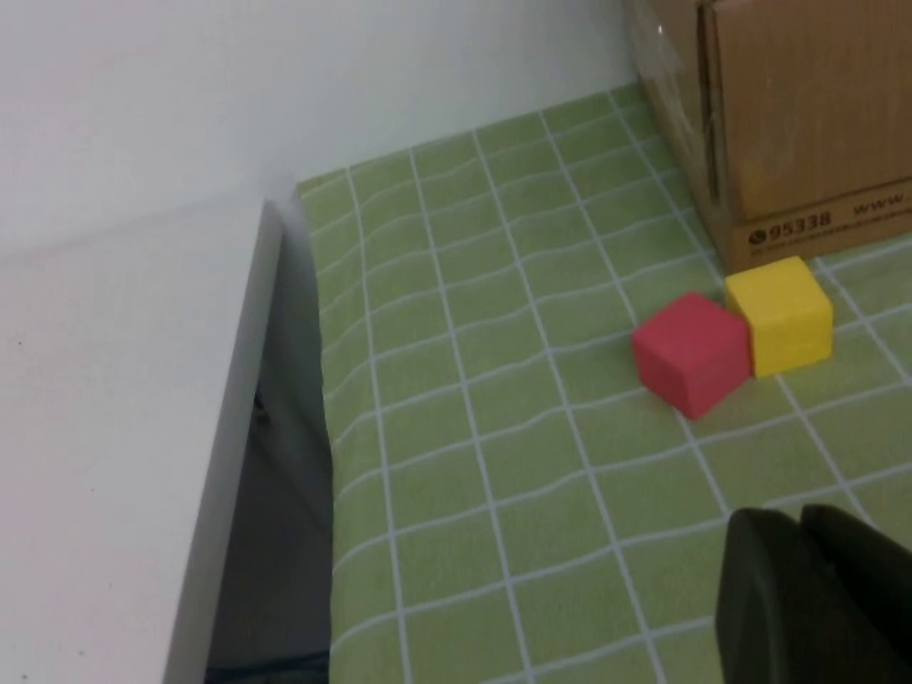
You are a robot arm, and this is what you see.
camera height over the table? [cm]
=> 34.1 cm.
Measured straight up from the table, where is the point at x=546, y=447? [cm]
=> 0.0 cm.
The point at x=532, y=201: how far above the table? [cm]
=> 0.0 cm.
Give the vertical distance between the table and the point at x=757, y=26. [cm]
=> 15.4 cm.
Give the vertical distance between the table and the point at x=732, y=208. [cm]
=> 5.4 cm.
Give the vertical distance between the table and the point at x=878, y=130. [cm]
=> 8.1 cm.
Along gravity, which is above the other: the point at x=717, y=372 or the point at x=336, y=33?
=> The point at x=336, y=33.
